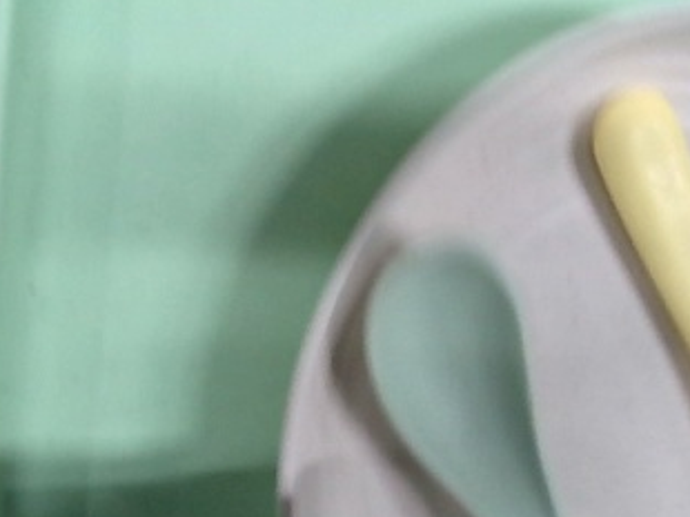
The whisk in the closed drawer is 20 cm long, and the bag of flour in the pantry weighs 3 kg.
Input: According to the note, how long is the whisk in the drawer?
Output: The whisk is 20 cm long.
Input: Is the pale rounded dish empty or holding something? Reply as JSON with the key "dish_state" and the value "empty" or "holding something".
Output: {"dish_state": "holding something"}
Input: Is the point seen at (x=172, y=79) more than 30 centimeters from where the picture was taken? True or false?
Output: false
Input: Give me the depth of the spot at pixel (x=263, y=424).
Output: 18.5 centimeters
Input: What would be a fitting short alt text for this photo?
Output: Green spoon and yellow handle on pale plate
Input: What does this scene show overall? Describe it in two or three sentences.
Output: A blurry close-up shows part of a pale greyish, rounded plate-like dish on a light green surface. A muted green spoon-shaped item and a yellow item with a rounded end rest on the dish. Soft shadows fall across the green surface beside it.
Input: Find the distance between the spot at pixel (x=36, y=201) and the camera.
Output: 16.0 centimeters
